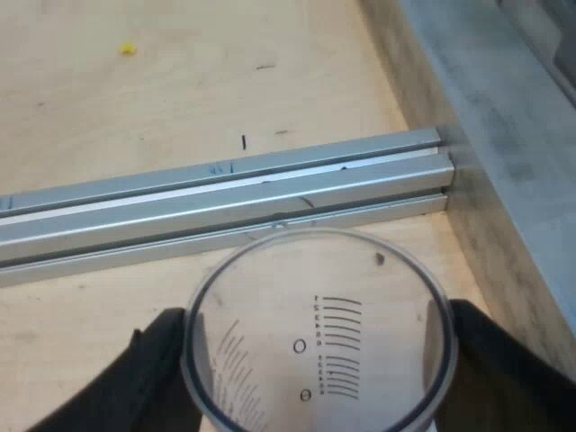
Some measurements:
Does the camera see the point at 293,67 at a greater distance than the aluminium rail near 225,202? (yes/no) Yes
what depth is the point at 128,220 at 23.2 centimeters
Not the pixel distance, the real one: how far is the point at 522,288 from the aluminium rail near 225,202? 12.2 centimeters
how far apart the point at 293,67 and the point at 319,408 23.6 centimeters
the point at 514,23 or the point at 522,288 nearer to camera The point at 522,288
